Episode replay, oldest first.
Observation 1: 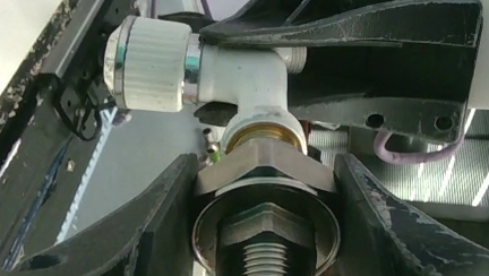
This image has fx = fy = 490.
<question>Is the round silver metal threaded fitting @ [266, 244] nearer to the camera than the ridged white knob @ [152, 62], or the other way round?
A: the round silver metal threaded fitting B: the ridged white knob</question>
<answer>A</answer>
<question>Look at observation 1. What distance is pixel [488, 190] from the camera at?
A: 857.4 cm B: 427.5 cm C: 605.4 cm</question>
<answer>B</answer>
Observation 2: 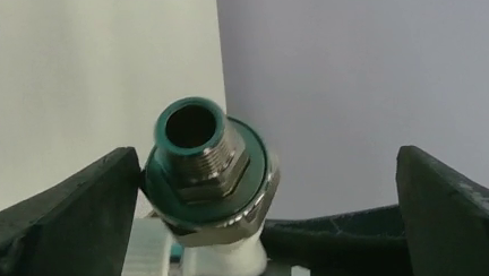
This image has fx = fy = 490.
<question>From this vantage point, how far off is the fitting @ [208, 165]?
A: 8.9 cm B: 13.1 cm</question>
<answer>B</answer>
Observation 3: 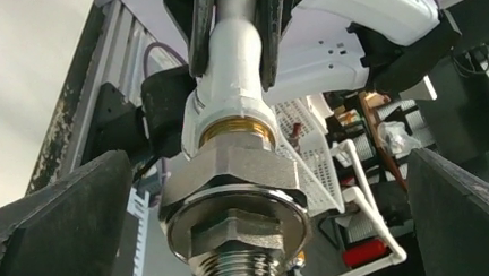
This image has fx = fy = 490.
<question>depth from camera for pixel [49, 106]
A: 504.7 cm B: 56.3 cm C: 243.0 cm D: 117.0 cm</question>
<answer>B</answer>
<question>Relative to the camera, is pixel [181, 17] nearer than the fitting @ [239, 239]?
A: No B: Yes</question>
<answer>A</answer>
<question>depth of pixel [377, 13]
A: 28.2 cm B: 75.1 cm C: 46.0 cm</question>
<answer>C</answer>
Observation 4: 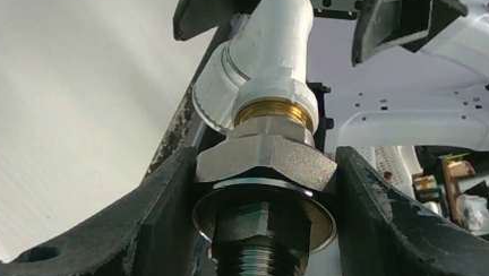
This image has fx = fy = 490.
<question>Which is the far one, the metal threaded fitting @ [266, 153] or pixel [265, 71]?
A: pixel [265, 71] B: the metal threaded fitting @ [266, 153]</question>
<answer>A</answer>
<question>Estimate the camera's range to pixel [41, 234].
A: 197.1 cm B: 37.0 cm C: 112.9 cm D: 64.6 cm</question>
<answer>B</answer>
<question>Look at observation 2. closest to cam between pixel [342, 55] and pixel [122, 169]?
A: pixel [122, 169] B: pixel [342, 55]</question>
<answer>A</answer>
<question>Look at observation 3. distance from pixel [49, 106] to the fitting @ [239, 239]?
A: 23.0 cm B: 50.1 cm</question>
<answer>B</answer>
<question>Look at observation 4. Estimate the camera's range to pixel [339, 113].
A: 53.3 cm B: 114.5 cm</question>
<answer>A</answer>
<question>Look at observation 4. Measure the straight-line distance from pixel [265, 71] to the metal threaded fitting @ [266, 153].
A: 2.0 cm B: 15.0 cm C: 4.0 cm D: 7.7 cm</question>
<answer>C</answer>
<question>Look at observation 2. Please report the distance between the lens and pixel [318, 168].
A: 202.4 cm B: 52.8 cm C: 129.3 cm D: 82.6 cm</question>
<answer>D</answer>
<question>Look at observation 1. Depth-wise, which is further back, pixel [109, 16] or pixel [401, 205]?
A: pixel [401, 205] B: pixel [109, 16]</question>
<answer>B</answer>
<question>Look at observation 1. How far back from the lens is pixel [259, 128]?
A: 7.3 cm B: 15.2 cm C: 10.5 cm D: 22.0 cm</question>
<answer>B</answer>
